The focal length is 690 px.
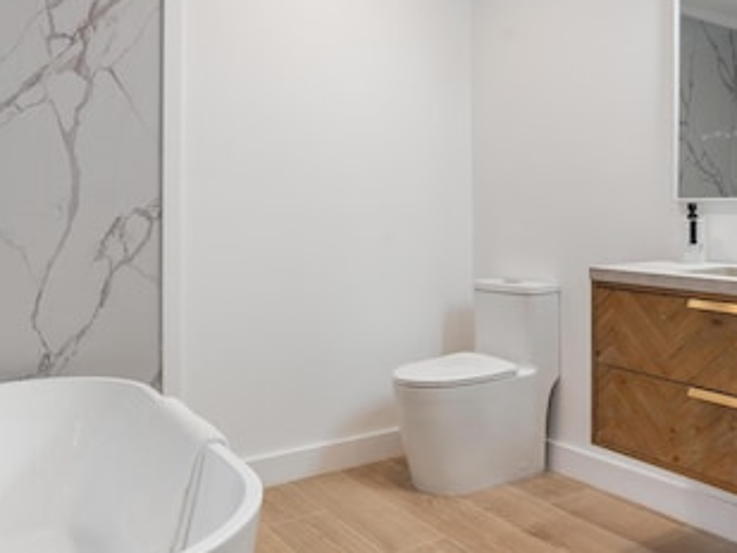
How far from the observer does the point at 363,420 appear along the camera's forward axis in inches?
124

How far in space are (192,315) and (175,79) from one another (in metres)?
0.90

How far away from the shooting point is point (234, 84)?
2700 millimetres

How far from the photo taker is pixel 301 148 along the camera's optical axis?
2.88m

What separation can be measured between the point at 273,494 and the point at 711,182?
2.02m

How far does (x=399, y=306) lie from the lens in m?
3.21

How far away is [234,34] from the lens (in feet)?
8.80

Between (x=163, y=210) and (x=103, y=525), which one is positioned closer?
(x=103, y=525)

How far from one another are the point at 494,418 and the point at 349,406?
0.67 metres

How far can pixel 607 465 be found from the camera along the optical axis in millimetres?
2751

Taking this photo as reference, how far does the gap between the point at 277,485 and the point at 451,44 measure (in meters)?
2.14

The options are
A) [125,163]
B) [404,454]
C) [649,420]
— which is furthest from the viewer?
[404,454]

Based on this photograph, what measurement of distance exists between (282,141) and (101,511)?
4.91 ft

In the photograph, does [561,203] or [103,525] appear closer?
[103,525]

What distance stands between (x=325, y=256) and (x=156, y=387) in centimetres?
86

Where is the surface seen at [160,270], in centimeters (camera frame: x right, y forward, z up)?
(-77, 259, 3)

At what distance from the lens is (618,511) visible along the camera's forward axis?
8.49 ft

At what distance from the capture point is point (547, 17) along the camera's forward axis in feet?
9.46

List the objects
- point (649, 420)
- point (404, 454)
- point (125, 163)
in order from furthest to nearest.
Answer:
point (404, 454)
point (125, 163)
point (649, 420)

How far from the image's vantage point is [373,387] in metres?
3.15

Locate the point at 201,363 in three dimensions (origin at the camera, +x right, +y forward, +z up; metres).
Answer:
(-0.65, 2.73, -0.33)

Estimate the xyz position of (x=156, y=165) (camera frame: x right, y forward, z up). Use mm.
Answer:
(-791, 2556, 419)
